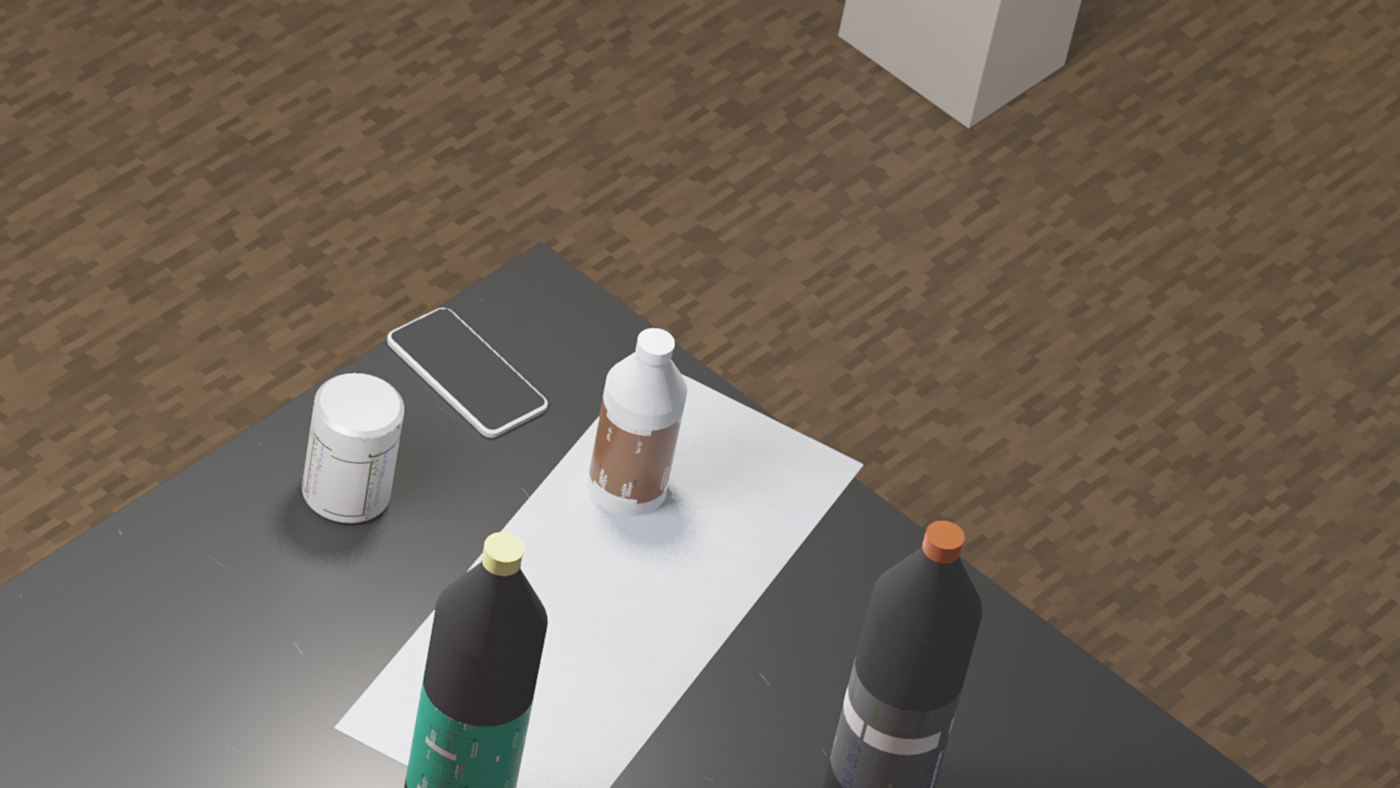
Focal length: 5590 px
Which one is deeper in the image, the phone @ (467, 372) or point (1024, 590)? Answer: point (1024, 590)
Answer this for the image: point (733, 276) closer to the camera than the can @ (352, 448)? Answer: no
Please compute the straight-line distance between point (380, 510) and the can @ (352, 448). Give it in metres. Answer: 0.09
